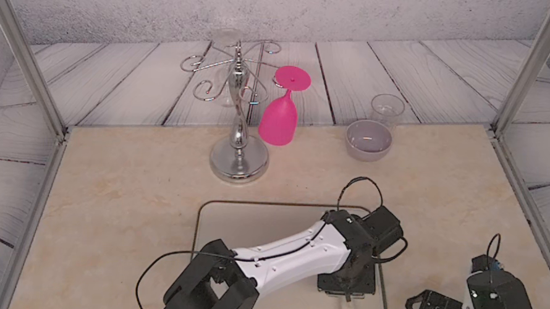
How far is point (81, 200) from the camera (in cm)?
109.5
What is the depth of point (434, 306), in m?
0.711
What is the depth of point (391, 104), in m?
1.210
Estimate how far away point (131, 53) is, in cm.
110.6
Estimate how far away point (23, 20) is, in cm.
103.5
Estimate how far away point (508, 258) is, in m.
0.987
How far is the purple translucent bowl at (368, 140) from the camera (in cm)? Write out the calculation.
Edges: (345, 140), (392, 140)
Physical size: about 11.4 cm
Size in pixels = 392 - 345 = 47 px
Focal length: about 470 px
Depth = focal length * physical size / size in pixels = 470 * 11.4 / 47 = 114.0 cm
